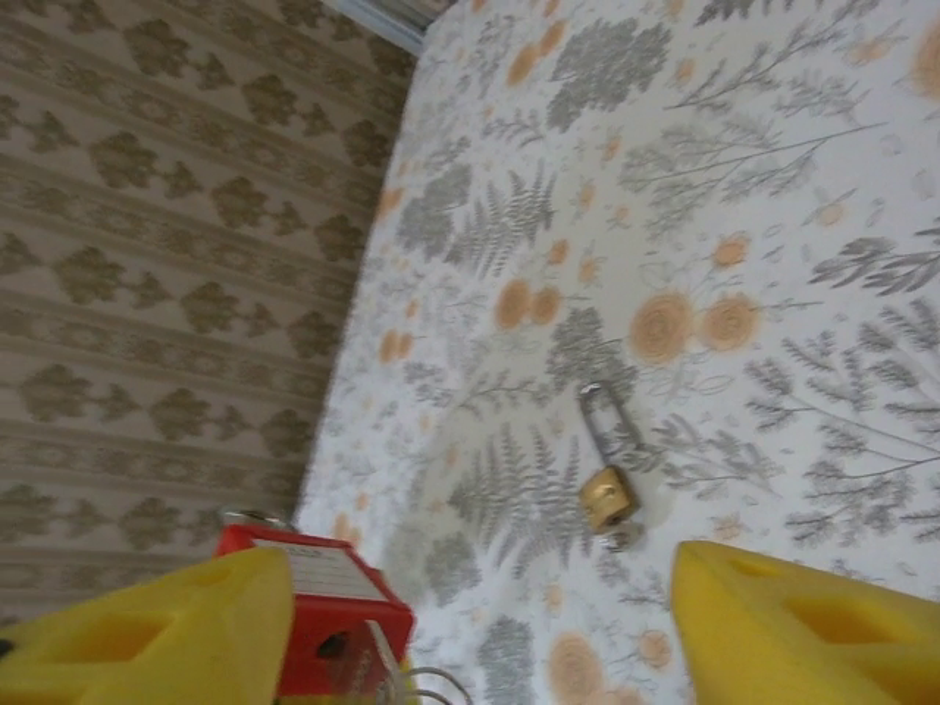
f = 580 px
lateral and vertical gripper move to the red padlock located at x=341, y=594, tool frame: left: 3 cm / down: 4 cm
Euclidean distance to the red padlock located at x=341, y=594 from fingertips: 6 cm
